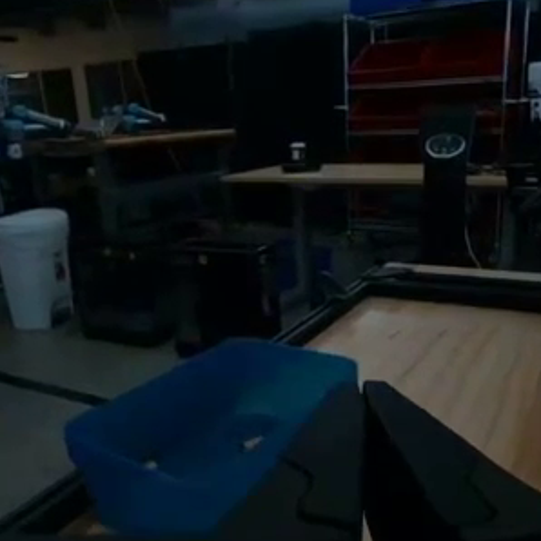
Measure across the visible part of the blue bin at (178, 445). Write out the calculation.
Physical size ≈ 18.9 cm
Edges: (94, 499), (354, 366)
Size in pixels = √((354 - 94)² + (499 - 366)²) = 292 px
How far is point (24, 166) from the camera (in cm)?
359.9
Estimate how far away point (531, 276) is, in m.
0.817
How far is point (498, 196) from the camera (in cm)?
312.7
